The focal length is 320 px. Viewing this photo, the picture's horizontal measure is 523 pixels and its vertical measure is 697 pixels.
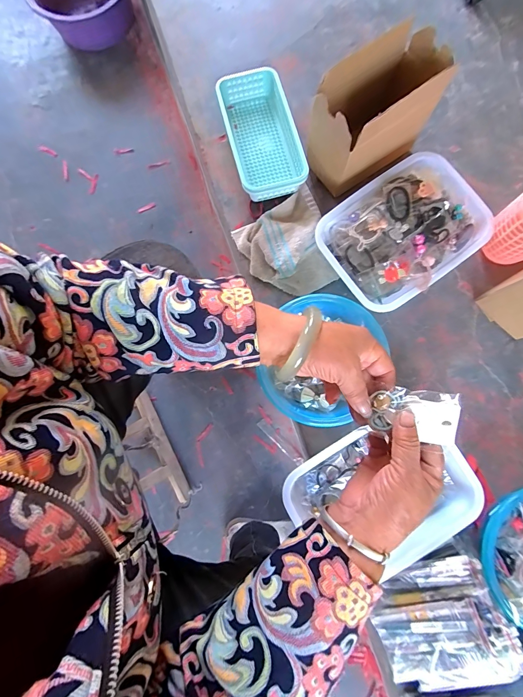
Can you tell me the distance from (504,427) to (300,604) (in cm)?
54.3

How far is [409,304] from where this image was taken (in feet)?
2.047

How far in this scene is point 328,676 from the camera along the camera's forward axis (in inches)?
9.60

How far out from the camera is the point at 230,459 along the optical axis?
782mm

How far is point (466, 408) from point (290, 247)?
450 millimetres

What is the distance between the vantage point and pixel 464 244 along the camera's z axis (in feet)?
1.907

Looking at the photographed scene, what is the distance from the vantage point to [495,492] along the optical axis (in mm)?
580

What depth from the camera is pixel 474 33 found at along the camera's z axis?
0.706m

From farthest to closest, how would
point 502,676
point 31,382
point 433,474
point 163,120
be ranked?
point 163,120 → point 502,676 → point 433,474 → point 31,382

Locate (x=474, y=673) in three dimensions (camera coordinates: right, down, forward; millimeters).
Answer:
(305, 465, 458)

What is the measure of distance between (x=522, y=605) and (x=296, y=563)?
45.4 cm

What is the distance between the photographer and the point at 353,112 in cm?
60.0

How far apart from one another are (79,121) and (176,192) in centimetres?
35.2

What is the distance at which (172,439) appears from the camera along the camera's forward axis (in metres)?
0.788

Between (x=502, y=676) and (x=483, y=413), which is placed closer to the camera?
(x=502, y=676)

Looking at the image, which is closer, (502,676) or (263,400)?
(502,676)

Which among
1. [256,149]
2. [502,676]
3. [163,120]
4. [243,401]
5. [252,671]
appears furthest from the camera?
[163,120]

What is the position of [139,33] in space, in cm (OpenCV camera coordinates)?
(-34.5, -89.2, 90.6)

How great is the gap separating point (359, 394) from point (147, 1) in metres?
1.025

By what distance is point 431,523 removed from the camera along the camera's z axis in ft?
1.749

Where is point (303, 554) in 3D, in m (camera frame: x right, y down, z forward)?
(0.036, 0.178, 0.277)

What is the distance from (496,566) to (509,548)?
0.134 ft

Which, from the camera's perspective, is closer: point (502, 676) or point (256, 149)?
point (502, 676)
